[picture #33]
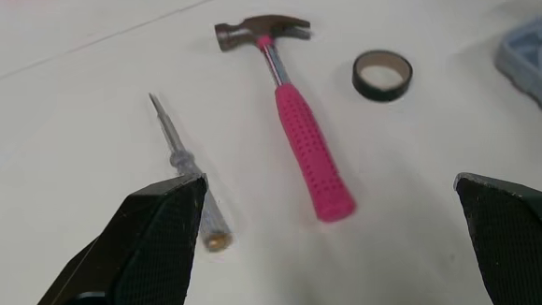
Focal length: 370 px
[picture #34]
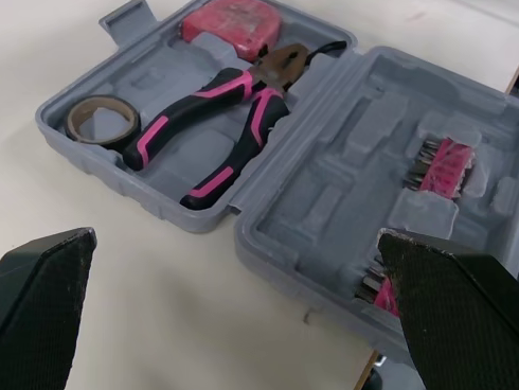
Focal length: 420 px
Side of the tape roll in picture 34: left.
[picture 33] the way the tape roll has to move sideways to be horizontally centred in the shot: left.
